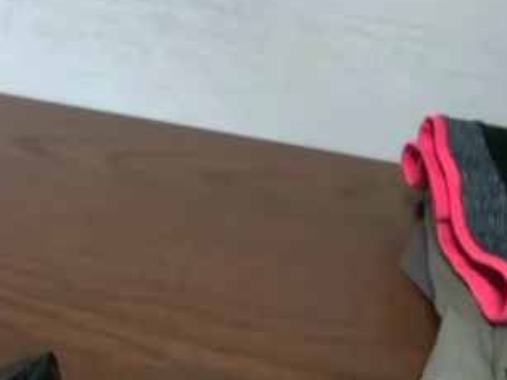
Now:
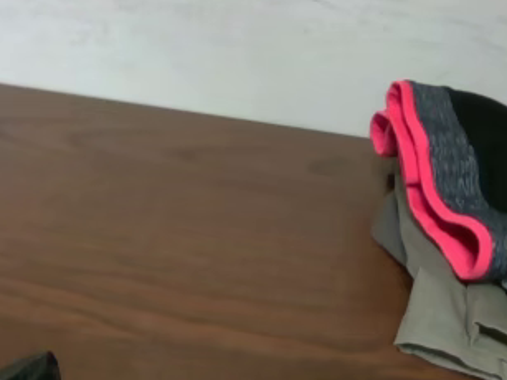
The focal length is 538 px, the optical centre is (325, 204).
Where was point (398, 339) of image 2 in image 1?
[425, 379]
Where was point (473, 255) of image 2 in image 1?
[502, 297]
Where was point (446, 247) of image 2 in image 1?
[475, 286]
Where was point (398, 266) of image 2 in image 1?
[426, 301]
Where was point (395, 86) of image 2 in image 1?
[428, 121]
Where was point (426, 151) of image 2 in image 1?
[458, 187]
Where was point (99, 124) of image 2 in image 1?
[137, 144]
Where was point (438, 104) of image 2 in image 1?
[470, 140]
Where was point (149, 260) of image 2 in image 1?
[182, 286]
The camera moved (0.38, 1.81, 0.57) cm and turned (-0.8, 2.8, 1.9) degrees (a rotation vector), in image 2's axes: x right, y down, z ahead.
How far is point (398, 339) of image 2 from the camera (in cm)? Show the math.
In image 1: (425, 379)
Lens distortion: small
Without the rotation = (425, 379) rotated by (0.8, -2.8, -1.9) degrees = (403, 366)
Disparity in y = 366 - 339 = 27 px
Pixels from centre = 366 - 204 = 162 px
Depth = (focal length · move down - pixels from centre · move ahead) / disparity = (538 · 1.81 - 162 · 0.57) / 27 = (973.78 - 92.34) / 27 = 881.44 / 27 = 32.6 cm
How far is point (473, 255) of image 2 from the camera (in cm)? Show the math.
In image 1: (502, 297)
Lens distortion: small
Without the rotation = (502, 297) rotated by (0.8, -2.8, -1.9) degrees = (476, 283)
Disparity in y = 283 - 255 = 28 px
Pixels from centre = 283 - 204 = 79 px
Depth = (focal length · move down - pixels from centre · move ahead) / disparity = (538 · 1.81 - 79 · 0.57) / 28 = (973.78 - 45.03) / 28 = 928.75 / 28 = 33.2 cm
